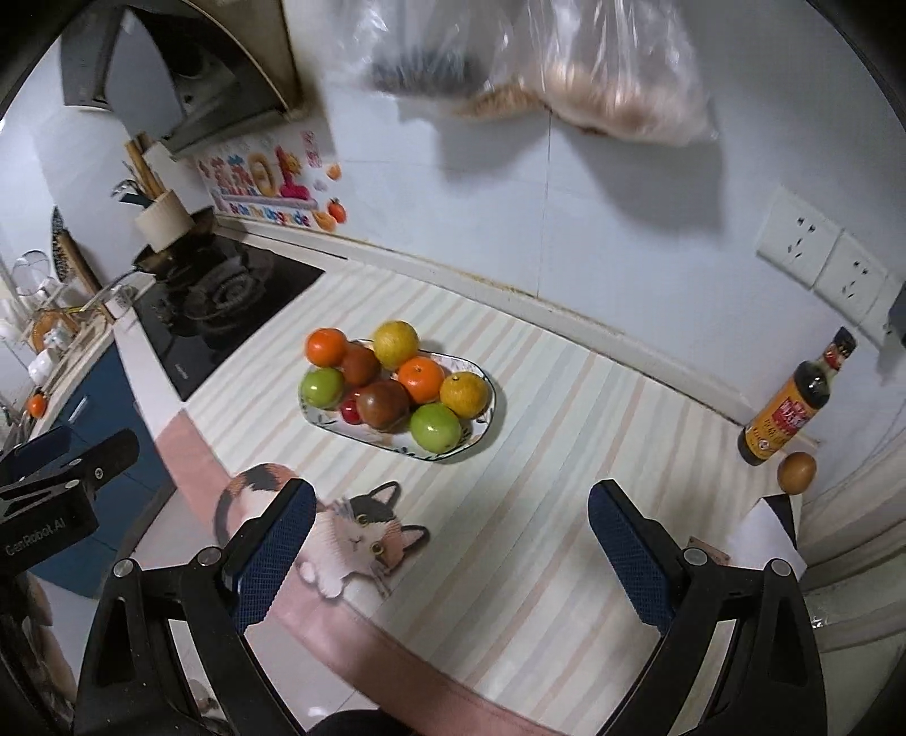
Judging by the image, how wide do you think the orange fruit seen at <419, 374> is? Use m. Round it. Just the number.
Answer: 0.05
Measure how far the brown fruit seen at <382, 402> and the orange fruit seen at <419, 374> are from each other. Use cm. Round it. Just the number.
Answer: 6
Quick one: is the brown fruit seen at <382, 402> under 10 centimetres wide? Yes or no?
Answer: yes
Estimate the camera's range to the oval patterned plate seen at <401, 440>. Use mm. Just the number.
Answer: 429
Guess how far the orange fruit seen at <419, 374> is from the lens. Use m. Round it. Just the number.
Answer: 0.44
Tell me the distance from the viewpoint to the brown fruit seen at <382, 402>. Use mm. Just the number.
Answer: 404
